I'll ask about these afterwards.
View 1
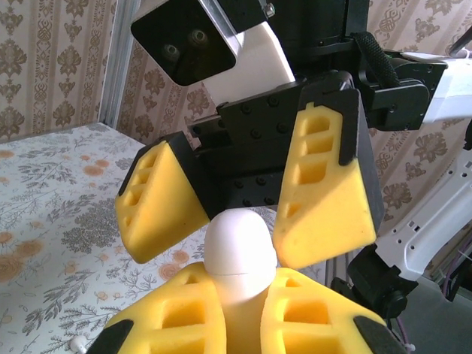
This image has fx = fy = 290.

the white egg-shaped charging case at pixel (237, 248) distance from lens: 7.8 centimetres
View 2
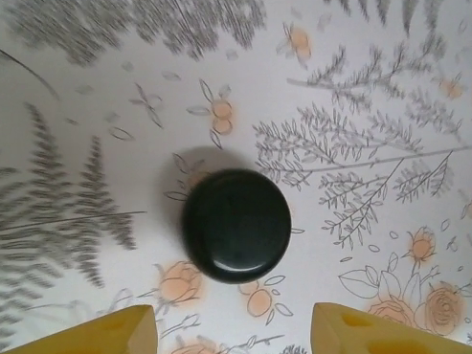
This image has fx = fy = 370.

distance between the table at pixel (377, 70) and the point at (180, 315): 17.1 centimetres
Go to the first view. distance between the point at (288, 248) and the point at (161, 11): 11.2 centimetres
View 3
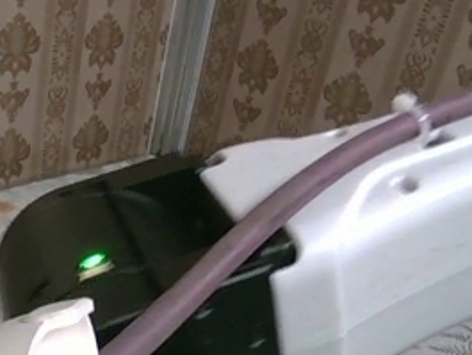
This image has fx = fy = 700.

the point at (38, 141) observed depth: 88.8 centimetres
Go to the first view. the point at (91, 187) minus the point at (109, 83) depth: -26.1 centimetres
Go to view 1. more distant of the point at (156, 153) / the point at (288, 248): the point at (156, 153)
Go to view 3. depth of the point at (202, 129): 105.9 centimetres
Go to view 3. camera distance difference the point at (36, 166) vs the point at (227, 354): 74.2 centimetres
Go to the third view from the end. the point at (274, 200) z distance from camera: 18.1 centimetres
